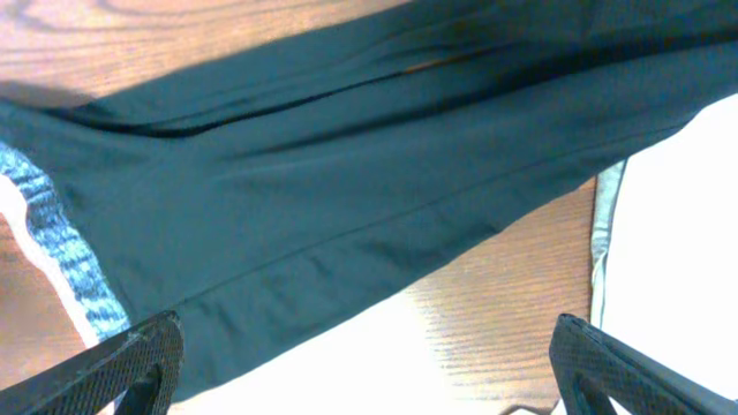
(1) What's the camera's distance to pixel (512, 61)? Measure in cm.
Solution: 31 centimeters
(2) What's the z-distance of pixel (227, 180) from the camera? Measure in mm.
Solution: 339 millimeters
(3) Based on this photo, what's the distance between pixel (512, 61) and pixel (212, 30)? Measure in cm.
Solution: 27 centimeters
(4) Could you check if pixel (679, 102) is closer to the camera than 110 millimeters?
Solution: no
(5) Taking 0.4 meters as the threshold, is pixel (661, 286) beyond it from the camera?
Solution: no
